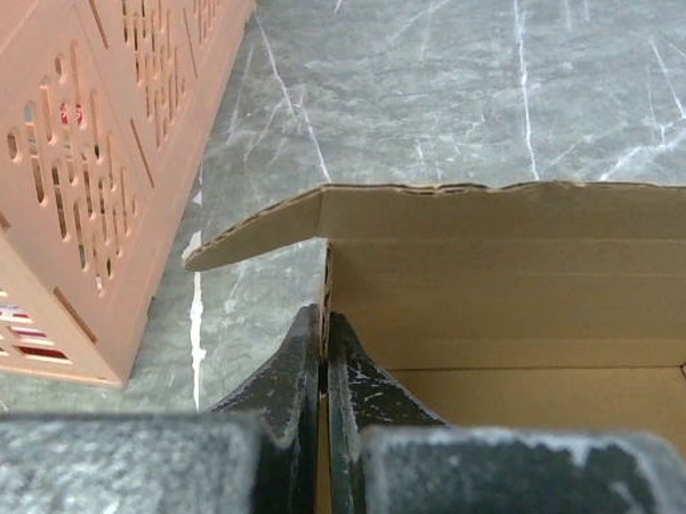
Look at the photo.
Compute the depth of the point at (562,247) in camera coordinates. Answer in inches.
6.7 inches.

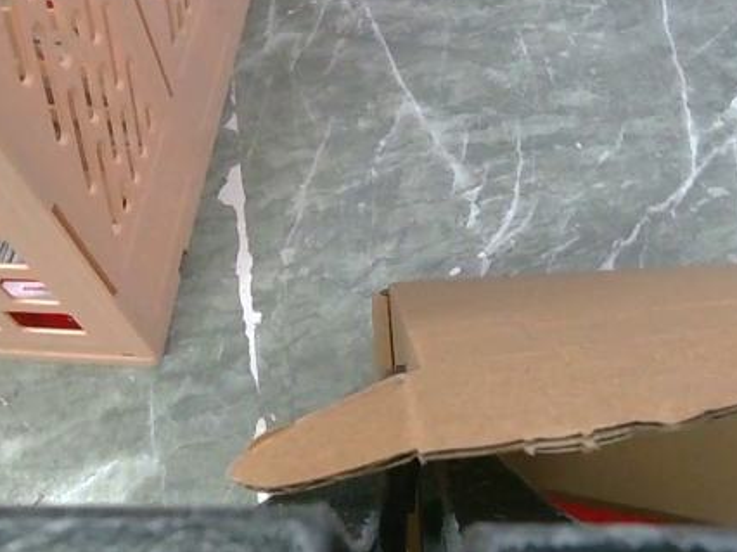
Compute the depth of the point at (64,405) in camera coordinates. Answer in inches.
9.3 inches.

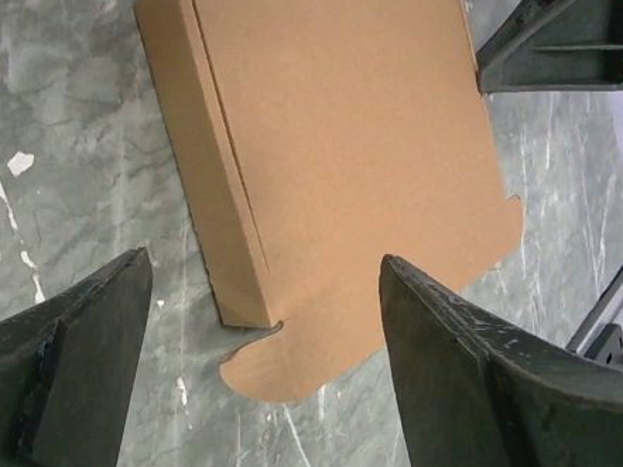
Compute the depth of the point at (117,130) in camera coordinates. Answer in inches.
7.8 inches.

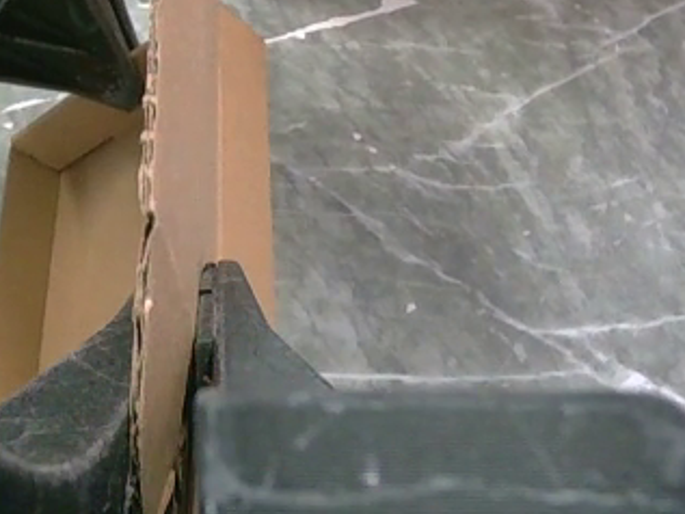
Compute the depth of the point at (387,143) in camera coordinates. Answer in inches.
17.5 inches.

